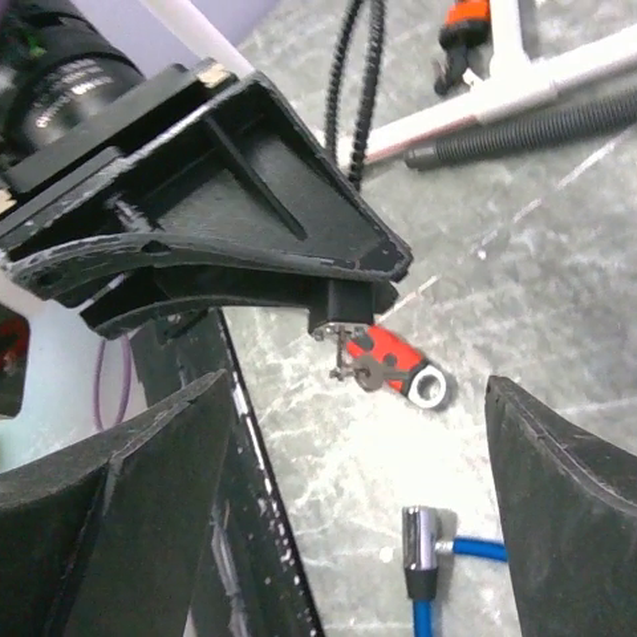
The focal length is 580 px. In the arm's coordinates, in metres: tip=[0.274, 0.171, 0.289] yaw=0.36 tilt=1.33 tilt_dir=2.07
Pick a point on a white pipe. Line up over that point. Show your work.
White pipe: pixel (205, 33)
Going straight down, the gripper lands at: (593, 496)
Gap right in the picture ≈ -0.192 m
Gap up in the picture ≈ 0.327 m
Picture right, in the arm's axes = (cos(yaw), sin(yaw)) = (cos(0.36), sin(0.36)) = (0.936, 0.352)
Picture up, in the arm's axes = (-sin(yaw), cos(yaw)) = (-0.352, 0.936)
Move = gap right · picture right + gap up · picture up = -0.192 · (0.936, 0.352) + 0.327 · (-0.352, 0.936) = (-0.295, 0.238) m
Goal = tip + move = (0.274, 0.171) + (-0.295, 0.238) = (-0.021, 0.409) m
Distance to move = √((-0.295)² + 0.238²) = 0.379 m
Lined up before the move (within 0.02 m)? 0.379 ≥ 0.02, so no
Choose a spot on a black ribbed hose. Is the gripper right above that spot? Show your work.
Black ribbed hose: pixel (560, 125)
Going straight down, the gripper lands at: (593, 496)
Gap right in the picture ≈ 0.021 m (as if seen from straight overhead; perspective puts the point's pixel left of the landing spot)
Gap up in the picture ≈ 0.276 m
Picture right, in the arm's axes = (cos(yaw), sin(yaw)) = (cos(0.36), sin(0.36)) = (0.936, 0.352)
Picture up, in the arm's axes = (-sin(yaw), cos(yaw)) = (-0.352, 0.936)
Move = gap right · picture right + gap up · picture up = 0.021 · (0.936, 0.352) + 0.276 · (-0.352, 0.936) = (-0.077, 0.266) m
Goal = tip + move = (0.274, 0.171) + (-0.077, 0.266) = (0.197, 0.437) m
Distance to move = √((-0.077)² + 0.266²) = 0.277 m
Lined up (within 0.02 m)? 0.277 ≥ 0.02, so no
